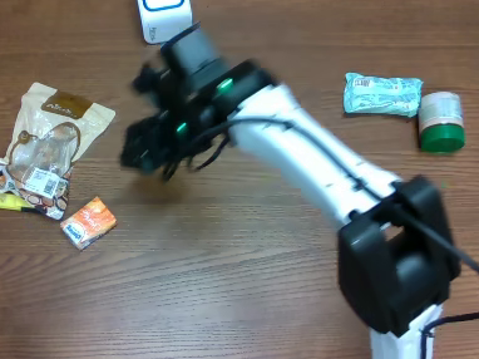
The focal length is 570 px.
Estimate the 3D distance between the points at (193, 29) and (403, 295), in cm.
36.4
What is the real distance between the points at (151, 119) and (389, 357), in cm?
39.5
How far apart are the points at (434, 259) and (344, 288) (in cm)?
8.4
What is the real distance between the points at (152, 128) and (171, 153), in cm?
4.1
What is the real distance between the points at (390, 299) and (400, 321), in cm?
3.3
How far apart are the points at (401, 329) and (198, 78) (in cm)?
33.8
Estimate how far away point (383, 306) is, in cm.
48.6
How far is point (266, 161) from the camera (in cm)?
58.3
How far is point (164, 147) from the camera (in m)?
0.744
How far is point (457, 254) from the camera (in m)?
0.506
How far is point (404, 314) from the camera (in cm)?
50.1
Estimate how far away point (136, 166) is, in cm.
78.7
